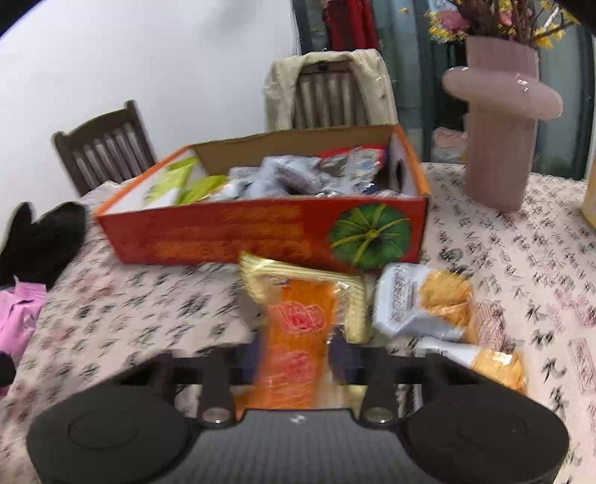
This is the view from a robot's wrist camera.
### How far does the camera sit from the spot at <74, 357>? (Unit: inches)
roughly 7.1 in

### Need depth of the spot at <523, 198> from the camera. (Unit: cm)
roughly 25.2 cm

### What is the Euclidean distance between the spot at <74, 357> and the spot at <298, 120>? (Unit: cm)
roughly 111.8 cm

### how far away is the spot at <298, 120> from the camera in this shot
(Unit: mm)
roughly 1032 mm

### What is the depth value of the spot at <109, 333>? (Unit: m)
roughly 0.200 m

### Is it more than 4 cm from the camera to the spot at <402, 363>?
yep

